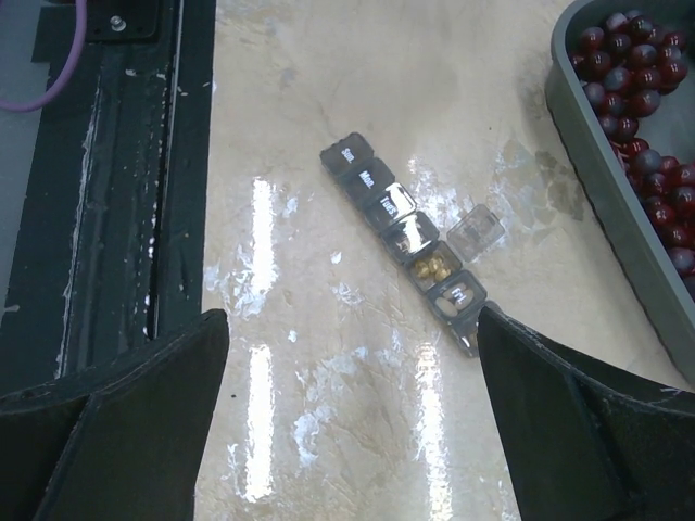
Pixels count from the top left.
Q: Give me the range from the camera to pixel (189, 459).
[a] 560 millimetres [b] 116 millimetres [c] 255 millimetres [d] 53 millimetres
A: [b] 116 millimetres
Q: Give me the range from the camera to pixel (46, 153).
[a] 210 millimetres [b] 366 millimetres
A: [b] 366 millimetres
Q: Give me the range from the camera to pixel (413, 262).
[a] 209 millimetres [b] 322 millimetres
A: [b] 322 millimetres
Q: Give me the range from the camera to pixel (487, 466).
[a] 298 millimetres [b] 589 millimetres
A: [a] 298 millimetres
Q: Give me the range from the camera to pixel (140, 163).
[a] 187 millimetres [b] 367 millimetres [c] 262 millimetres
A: [b] 367 millimetres
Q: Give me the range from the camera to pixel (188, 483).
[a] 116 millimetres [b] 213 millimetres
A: [a] 116 millimetres
